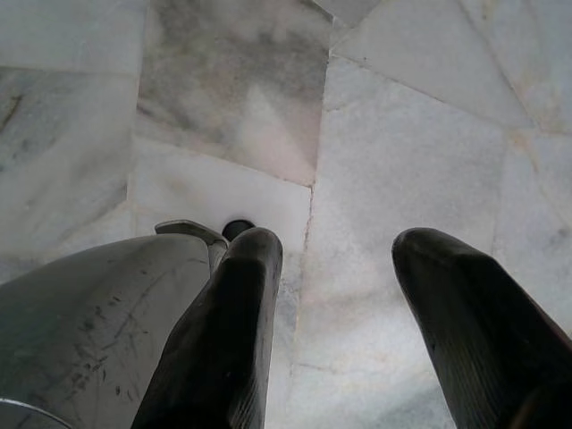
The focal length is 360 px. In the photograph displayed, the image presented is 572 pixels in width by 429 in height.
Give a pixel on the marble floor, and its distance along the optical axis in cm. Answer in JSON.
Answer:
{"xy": [421, 115], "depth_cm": 62.6}

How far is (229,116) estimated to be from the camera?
611 mm

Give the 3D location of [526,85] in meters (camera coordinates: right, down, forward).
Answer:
(0.422, -0.219, 0.635)

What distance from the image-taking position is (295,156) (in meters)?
0.615

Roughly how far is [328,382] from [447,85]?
21.90 inches

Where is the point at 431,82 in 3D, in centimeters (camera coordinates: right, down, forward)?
(25.0, -22.1, 62.6)

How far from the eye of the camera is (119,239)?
2.006 feet

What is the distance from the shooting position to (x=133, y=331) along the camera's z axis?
12.7 cm

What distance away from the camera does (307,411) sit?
62.8cm

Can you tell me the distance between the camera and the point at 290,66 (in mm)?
613

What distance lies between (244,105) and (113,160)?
239mm

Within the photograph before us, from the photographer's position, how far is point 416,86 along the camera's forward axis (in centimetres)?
62.5

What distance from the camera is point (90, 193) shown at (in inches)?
24.07

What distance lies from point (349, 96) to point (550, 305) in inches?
20.27

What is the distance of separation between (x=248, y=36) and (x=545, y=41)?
0.519 meters
